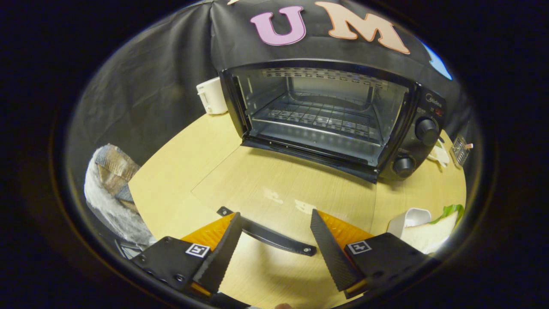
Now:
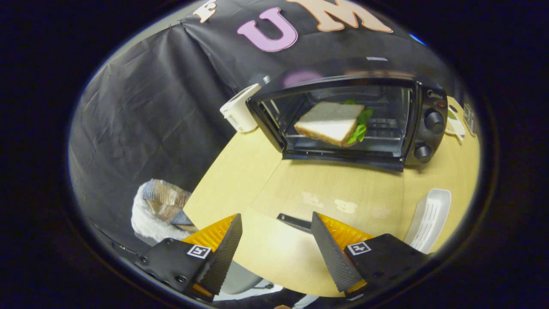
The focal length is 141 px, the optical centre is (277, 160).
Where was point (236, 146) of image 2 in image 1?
[200, 127]
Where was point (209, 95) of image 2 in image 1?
[194, 72]
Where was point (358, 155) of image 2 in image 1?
[328, 155]
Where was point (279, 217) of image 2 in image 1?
[219, 211]
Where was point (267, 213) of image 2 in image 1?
[208, 204]
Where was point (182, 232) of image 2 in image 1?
[124, 210]
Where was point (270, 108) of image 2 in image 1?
[244, 85]
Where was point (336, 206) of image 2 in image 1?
[291, 210]
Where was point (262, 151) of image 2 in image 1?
[222, 135]
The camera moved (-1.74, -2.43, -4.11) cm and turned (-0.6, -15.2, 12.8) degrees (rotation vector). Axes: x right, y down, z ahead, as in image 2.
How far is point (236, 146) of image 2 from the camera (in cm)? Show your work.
In image 1: (200, 127)
Lens distortion: too large to triangulate
Depth by eye ≈ 50.6 cm
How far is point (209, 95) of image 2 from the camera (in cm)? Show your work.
In image 1: (194, 72)
Lens distortion: too large to triangulate
Depth by eye ≈ 64.6 cm
